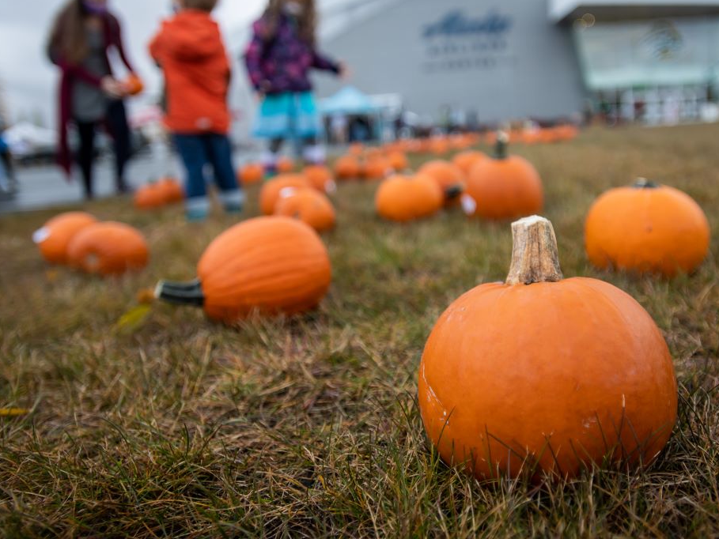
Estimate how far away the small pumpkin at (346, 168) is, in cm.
593.0
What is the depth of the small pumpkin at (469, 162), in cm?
459.0
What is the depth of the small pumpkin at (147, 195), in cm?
482.4
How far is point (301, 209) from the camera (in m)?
3.057
